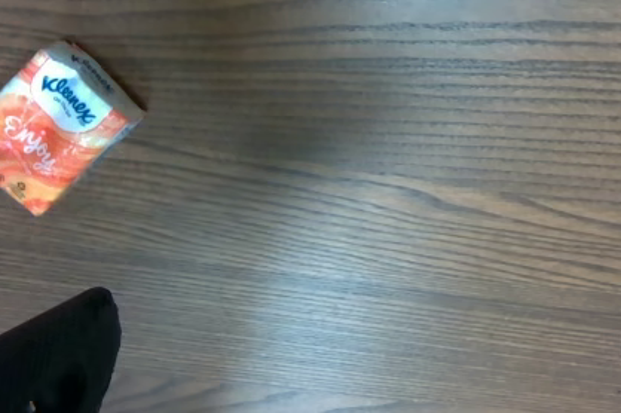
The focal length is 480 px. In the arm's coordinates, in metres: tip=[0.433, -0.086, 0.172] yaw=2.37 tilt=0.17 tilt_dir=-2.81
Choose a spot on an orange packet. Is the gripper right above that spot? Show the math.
Orange packet: pixel (60, 113)
Going straight down, the gripper lands at: (338, 112)
Error right in the image ≈ -0.134 m
Error up in the image ≈ 0.007 m
Image right, in the arm's axes = (cos(yaw), sin(yaw)) = (cos(2.37), sin(2.37)) = (-0.717, 0.697)
Image up, in the arm's axes = (-sin(yaw), cos(yaw)) = (-0.697, -0.717)
Move = error right × image right + error up × image up = -0.134 × (-0.717, 0.697) + 0.007 × (-0.697, -0.717) = (0.091, -0.098) m
Goal = tip + move = (0.433, -0.086) + (0.091, -0.098) = (0.524, -0.184) m
Distance to move = √(0.091² + (-0.098)²) = 0.134 m
Lined up (within 0.02 m)? 0.134 ≥ 0.02, so no
